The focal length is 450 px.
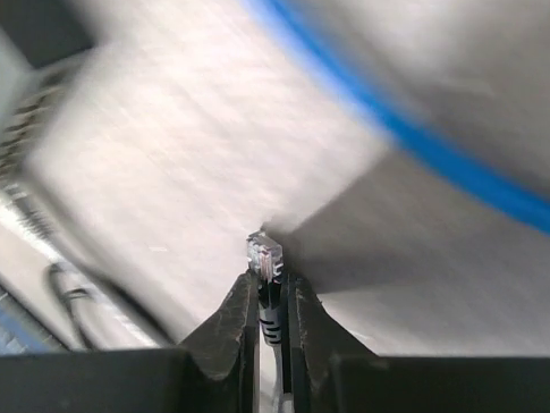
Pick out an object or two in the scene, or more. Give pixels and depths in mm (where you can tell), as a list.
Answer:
- black-booted plug (265, 254): 133 mm
- blue cable (466, 174)

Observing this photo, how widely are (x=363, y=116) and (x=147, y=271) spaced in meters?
0.14

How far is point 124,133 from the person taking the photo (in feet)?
0.52

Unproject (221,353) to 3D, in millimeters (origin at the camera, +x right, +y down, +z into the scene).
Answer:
(-10, 26, 79)

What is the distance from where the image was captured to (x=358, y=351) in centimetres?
8.0

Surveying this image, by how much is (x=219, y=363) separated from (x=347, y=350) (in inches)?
0.95

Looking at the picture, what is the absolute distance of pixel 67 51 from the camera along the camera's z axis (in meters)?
0.13

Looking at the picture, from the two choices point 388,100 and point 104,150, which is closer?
point 388,100

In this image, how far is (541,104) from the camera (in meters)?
0.08

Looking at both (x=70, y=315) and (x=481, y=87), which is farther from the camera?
(x=70, y=315)

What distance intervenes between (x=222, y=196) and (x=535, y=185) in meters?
0.09

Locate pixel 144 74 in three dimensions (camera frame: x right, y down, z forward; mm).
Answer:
(-39, -39, 136)

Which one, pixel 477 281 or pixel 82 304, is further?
pixel 82 304

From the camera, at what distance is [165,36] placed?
12.3cm

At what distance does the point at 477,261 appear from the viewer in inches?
4.20

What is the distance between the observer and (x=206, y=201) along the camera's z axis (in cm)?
15.4

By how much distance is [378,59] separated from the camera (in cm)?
9.4

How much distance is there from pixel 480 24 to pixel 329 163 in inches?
1.88
